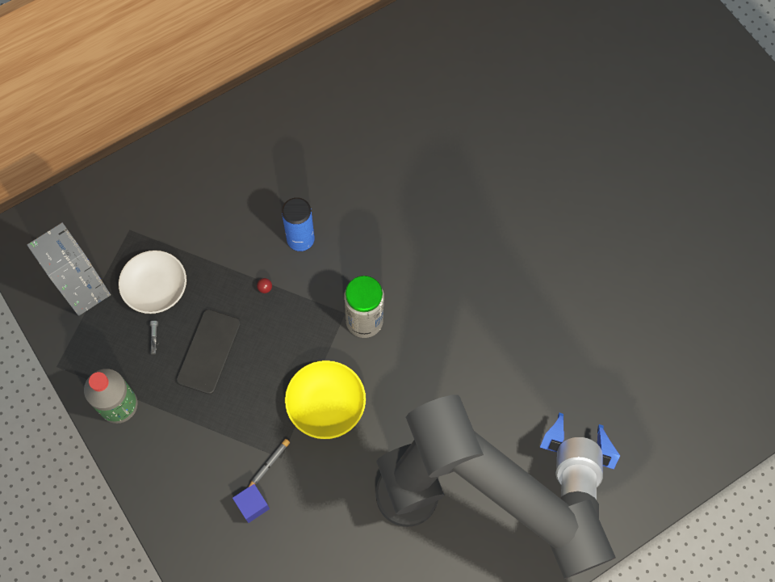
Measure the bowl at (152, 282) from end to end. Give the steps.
Real span ≈ 12.4 cm
Endpoints: (119, 282), (186, 282)
Span in pixels = 186 − 119 = 67 px
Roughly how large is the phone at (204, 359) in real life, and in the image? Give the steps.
Real span ≈ 15.0 cm
Endpoints: (193, 389), (223, 314)
Span in pixels = √((223 − 193)² + (389 − 314)²) = 81 px
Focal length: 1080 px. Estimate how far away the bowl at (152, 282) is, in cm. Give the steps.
Distance = focal length × real span / span in pixels = 1080 × 12.4 / 67 = 199.9 cm
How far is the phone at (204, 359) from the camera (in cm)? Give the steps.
Distance = focal length × real span / span in pixels = 1080 × 15.0 / 81 = 200.0 cm
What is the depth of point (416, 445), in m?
1.535
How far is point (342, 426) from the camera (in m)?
1.935
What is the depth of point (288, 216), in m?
1.945
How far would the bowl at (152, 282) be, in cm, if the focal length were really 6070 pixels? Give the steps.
Distance = focal length × real span / span in pixels = 6070 × 12.4 / 67 = 1123.4 cm
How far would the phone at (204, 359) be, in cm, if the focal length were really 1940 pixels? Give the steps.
Distance = focal length × real span / span in pixels = 1940 × 15.0 / 81 = 359.3 cm
